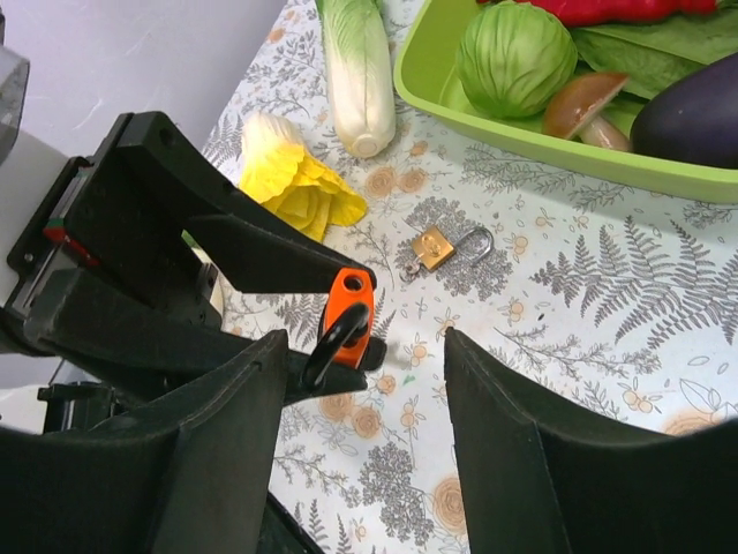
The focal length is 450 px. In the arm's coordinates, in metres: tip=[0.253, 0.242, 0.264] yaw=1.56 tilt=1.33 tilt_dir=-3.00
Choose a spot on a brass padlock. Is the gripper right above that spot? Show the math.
Brass padlock: at (436, 247)
Where the gripper would land: (538, 420)
Offset right in the image ≈ -0.066 m
Offset up in the image ≈ 0.158 m
Image right, in the arm's axes = (cos(yaw), sin(yaw)) = (cos(1.56), sin(1.56)) = (0.011, 1.000)
Image up, in the arm's axes = (-sin(yaw), cos(yaw)) = (-1.000, 0.011)
Move = offset right × image right + offset up × image up = -0.066 × (0.011, 1.000) + 0.158 × (-1.000, 0.011) = (-0.159, -0.064) m
Target = tip + move = (0.253, 0.242) + (-0.159, -0.064) = (0.094, 0.178) m
Distance to move = √((-0.159)² + (-0.064)²) = 0.171 m
Lined up (within 0.02 m)? 0.171 ≥ 0.02, so no
